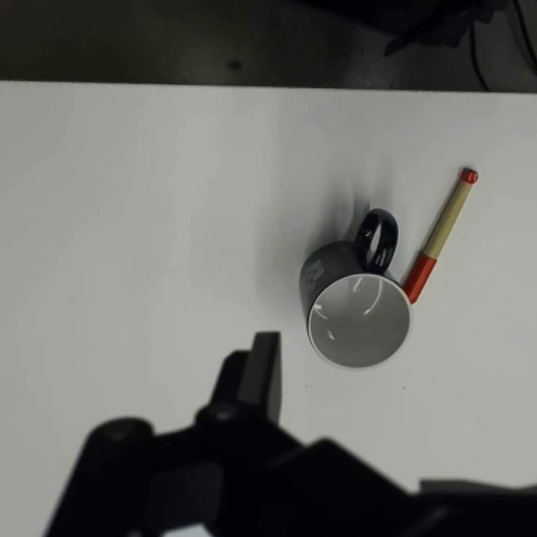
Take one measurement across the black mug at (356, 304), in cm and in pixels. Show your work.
Real span: about 11.5 cm
Edges: (346, 241), (366, 367)
Span in the image = sqrt((366 - 346)^2 + (367 - 241)^2) = 128 px
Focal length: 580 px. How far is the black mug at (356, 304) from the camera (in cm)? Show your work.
Depth = focal length * real span / span in the image = 580 * 11.5 / 128 = 52.1 cm
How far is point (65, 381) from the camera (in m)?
0.561
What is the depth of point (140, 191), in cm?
51.6
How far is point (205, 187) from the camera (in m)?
0.520
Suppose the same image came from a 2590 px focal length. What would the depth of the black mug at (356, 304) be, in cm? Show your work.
Depth = focal length * real span / span in the image = 2590 * 11.5 / 128 = 232.7 cm
